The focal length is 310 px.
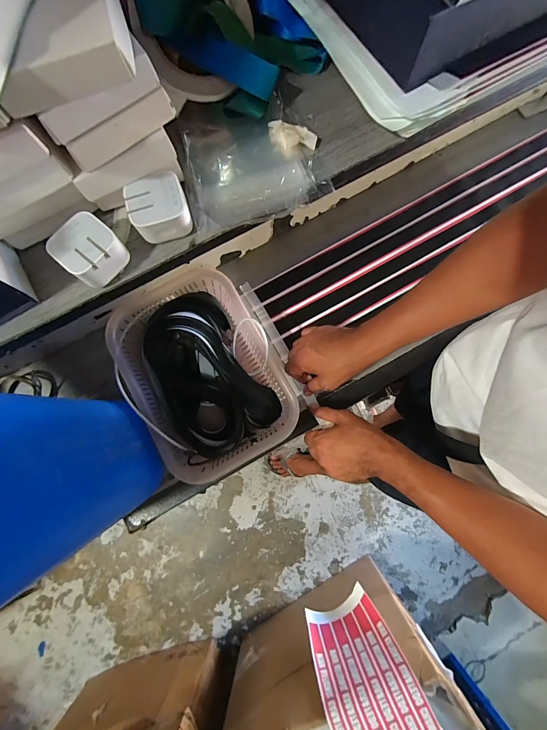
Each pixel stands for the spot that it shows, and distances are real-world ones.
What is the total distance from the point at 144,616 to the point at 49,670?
0.359m

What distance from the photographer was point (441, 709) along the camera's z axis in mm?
672

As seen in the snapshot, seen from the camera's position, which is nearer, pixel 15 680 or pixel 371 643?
pixel 371 643

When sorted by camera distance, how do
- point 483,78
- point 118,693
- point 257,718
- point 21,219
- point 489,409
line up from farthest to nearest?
1. point 118,693
2. point 257,718
3. point 489,409
4. point 483,78
5. point 21,219

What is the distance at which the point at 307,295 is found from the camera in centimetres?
56.2

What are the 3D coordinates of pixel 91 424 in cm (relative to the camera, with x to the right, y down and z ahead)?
(-20.4, 6.6, 34.4)

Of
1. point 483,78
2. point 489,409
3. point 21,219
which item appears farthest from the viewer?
point 489,409

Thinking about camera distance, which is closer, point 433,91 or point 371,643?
point 433,91

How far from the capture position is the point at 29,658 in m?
1.128

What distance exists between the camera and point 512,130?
581mm

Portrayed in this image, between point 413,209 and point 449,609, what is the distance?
56.52 inches

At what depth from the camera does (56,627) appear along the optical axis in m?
1.169

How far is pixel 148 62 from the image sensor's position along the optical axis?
0.652 ft

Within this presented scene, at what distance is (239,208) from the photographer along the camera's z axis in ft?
0.877

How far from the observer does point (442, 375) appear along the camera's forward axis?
0.509 m

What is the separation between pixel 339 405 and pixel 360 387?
0.159 ft

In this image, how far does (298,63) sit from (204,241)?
205mm

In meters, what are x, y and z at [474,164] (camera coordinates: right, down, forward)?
(0.381, -0.381, 0.580)

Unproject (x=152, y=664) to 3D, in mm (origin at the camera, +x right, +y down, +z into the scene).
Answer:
(-417, 1034, 1056)

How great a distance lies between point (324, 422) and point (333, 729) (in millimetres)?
695

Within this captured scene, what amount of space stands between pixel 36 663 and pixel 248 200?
5.678 ft

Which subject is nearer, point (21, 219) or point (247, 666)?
point (21, 219)

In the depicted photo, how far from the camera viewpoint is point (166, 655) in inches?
42.67
